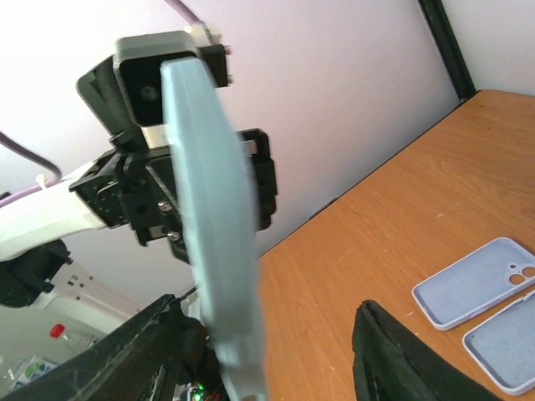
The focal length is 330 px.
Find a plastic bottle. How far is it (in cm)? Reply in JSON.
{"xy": [78, 342], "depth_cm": 80.7}
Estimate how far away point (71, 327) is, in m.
0.823
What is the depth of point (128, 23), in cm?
58.8
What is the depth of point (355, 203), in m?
0.714
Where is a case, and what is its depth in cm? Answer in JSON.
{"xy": [498, 269], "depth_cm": 42.9}
